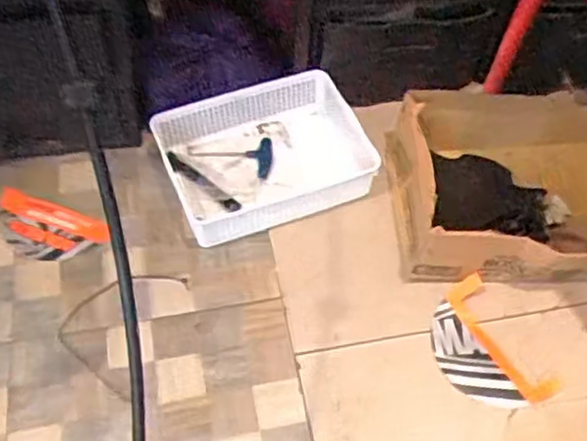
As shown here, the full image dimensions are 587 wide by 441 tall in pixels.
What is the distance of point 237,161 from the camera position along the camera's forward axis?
1163 millimetres

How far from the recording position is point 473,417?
3.091 ft

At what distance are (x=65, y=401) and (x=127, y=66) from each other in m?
0.51

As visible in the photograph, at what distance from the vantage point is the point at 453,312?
3.360ft

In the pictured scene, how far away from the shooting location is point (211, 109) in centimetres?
115.9

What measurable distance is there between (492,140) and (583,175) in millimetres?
184

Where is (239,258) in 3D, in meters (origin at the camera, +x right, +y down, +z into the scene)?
(-0.087, 0.061, 1.078)

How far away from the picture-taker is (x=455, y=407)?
949 mm

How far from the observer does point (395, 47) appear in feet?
4.00

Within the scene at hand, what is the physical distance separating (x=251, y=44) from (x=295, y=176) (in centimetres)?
23.6

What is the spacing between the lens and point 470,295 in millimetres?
1046

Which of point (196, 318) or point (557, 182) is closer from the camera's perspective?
point (196, 318)

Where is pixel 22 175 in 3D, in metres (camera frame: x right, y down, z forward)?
(-0.468, -0.077, 1.172)

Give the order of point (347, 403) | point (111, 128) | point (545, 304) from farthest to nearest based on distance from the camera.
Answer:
1. point (111, 128)
2. point (545, 304)
3. point (347, 403)

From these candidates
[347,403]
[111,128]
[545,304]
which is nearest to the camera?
[347,403]

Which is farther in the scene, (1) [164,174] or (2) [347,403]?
(1) [164,174]

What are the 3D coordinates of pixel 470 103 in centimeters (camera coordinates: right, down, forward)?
(30.6, -20.2, 114.8)

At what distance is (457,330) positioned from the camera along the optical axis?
1.01m

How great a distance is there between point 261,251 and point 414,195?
265mm

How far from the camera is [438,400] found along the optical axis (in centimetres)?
95.4

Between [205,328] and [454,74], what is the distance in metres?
0.72

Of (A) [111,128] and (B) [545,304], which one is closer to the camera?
(B) [545,304]

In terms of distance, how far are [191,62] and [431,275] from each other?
51.5cm
